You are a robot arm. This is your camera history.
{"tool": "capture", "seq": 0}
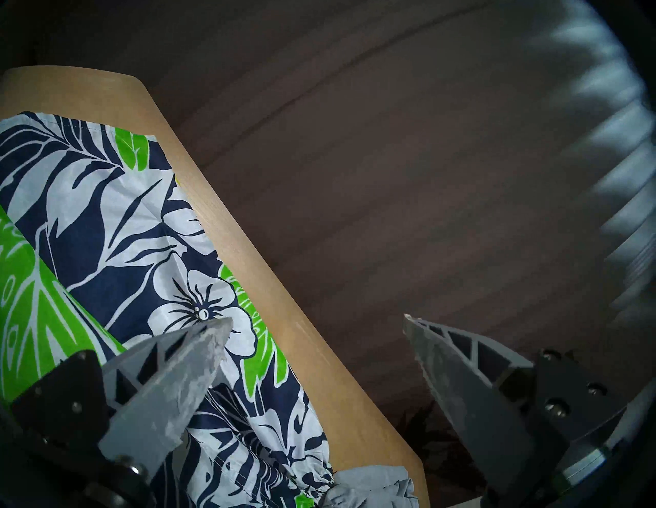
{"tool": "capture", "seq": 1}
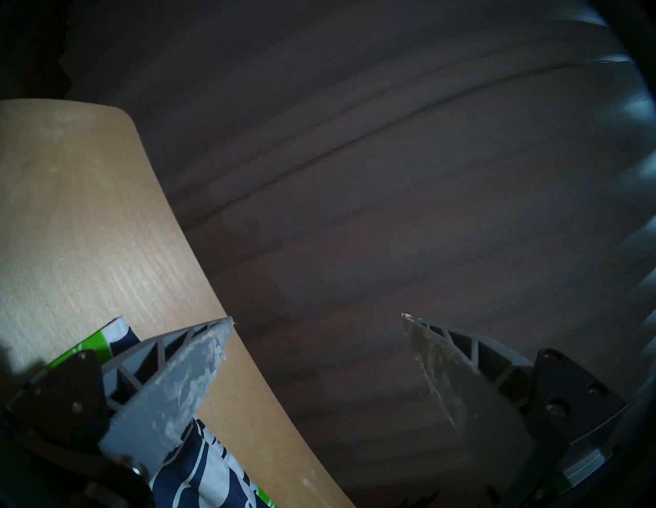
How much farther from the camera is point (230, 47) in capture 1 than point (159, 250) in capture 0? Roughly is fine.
40 centimeters
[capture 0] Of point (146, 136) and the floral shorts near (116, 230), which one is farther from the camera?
point (146, 136)
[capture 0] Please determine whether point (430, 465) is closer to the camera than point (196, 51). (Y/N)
N
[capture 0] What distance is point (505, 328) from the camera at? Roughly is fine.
109 centimeters
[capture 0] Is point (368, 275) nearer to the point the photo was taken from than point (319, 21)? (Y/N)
N
